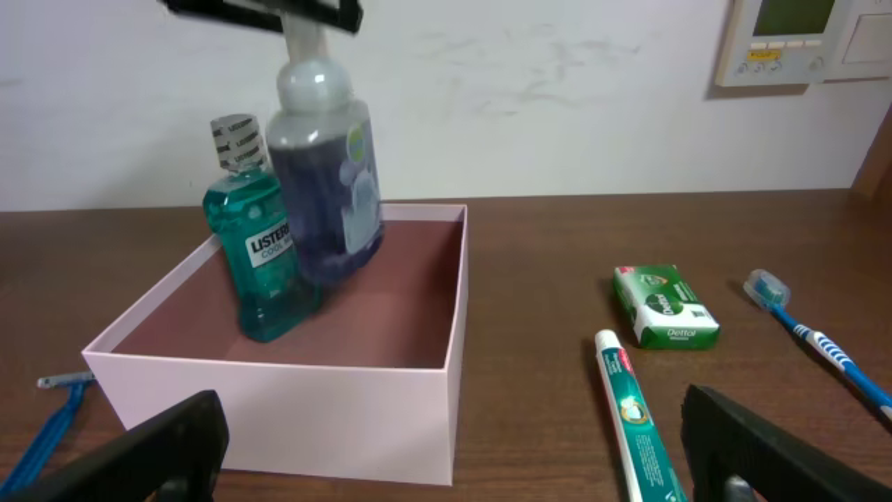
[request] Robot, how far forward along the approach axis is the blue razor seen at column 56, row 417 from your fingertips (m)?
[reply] 0.158 m.
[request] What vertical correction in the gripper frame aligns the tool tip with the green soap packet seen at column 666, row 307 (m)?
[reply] Down by 0.117 m.
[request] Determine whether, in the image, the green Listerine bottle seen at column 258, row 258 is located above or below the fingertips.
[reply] Above.
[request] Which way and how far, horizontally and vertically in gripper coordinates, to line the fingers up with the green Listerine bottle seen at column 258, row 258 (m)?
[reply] Left by 0.138 m, then down by 0.074 m.
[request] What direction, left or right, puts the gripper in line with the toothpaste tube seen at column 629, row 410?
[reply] Right.
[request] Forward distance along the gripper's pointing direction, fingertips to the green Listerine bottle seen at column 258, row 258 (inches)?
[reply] 9.0 in.
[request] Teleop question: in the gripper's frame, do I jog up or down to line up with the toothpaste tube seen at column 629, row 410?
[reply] Down.
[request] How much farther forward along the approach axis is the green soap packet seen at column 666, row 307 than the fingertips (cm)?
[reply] 23.2 cm.
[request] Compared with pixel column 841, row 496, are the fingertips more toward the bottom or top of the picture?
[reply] Top.
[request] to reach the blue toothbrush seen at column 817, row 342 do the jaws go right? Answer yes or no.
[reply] Yes.
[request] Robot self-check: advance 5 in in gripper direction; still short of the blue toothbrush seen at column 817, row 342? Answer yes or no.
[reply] Yes.
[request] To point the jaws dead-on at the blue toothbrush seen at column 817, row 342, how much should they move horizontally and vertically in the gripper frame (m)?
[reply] Right by 0.282 m, then down by 0.133 m.
